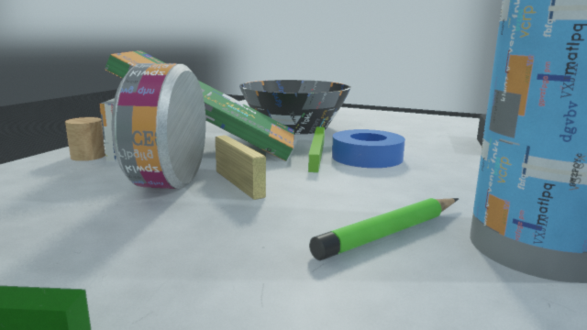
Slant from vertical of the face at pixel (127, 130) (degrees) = 8
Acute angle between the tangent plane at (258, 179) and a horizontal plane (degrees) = 90
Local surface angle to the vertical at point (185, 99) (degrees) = 0
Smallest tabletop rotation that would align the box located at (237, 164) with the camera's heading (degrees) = 30
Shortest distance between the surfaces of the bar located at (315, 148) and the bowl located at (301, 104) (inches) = 0.8
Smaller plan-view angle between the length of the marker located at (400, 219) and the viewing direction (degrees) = 53
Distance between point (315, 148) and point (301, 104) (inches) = 3.9
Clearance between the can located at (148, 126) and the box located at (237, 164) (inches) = 0.3
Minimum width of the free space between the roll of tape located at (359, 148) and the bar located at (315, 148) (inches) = 0.4
